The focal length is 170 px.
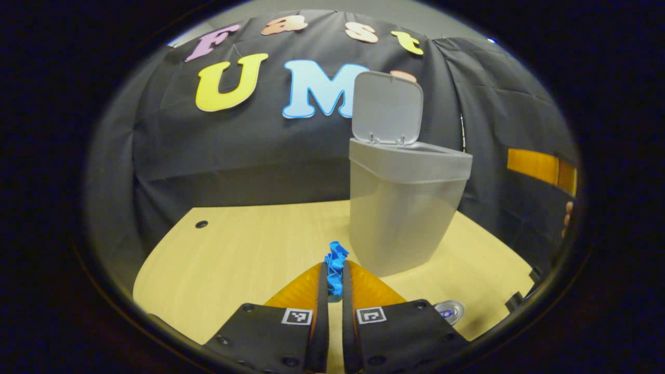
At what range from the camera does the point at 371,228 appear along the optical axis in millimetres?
321

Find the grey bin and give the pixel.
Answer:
(405,217)

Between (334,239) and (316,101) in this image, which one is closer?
(334,239)

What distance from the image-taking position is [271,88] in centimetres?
52.8

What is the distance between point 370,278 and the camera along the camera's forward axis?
0.349 feet

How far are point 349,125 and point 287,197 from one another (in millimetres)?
443

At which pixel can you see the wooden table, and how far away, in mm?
[234,259], 371 mm

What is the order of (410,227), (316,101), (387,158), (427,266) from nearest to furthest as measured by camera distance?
(387,158)
(410,227)
(427,266)
(316,101)

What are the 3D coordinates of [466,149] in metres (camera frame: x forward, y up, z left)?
(0.746, 0.288, -0.837)

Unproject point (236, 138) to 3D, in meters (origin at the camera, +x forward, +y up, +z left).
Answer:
(0.565, 0.241, 0.383)

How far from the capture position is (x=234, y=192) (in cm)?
64.3

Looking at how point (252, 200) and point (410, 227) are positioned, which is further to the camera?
point (252, 200)

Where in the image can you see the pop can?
(450, 311)

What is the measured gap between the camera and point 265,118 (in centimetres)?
56.8

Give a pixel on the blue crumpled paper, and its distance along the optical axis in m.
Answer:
[335,265], 0.129 m

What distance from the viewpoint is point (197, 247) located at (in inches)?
15.12

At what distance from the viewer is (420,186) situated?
0.778 ft

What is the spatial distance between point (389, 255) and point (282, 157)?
0.552 meters

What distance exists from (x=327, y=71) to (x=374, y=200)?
0.689 meters

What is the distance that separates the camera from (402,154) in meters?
0.219

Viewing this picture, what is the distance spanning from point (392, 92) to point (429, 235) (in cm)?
41.8
